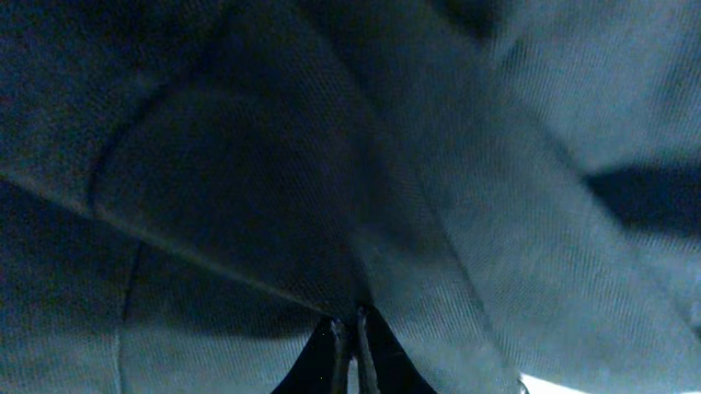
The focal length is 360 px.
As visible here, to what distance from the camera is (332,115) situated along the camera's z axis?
8.6 centimetres

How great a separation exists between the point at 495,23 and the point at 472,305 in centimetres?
7.7

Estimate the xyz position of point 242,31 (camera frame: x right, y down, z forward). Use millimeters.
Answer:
(-24, -37, 78)

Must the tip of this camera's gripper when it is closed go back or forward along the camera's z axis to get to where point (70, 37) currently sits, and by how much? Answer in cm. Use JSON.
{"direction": "back", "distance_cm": 2.2}

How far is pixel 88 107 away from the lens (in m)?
0.079

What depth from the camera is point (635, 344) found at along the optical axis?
0.117m

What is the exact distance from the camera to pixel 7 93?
7.4cm

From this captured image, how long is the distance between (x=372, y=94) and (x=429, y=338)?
0.071 meters

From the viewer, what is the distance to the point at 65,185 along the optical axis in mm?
81

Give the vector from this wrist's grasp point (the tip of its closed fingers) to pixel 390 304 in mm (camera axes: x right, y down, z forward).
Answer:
(11, -4, 4)

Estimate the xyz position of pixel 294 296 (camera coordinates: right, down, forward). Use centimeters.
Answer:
(-1.6, 2.6, 9.5)

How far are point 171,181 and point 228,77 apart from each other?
28 mm

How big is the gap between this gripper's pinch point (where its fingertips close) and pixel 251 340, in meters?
0.027

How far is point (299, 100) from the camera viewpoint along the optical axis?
0.274 ft

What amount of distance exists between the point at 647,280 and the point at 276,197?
11.7cm

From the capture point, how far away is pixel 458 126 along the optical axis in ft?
0.298

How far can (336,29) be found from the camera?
0.264 feet

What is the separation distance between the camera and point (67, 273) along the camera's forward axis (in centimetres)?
9.0

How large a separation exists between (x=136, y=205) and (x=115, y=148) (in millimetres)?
14

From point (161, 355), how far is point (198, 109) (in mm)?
68

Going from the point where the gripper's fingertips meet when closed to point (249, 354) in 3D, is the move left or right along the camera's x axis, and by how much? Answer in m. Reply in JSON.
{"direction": "left", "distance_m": 0.028}

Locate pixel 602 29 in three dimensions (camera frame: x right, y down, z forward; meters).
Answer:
(0.060, -0.041, 0.085)
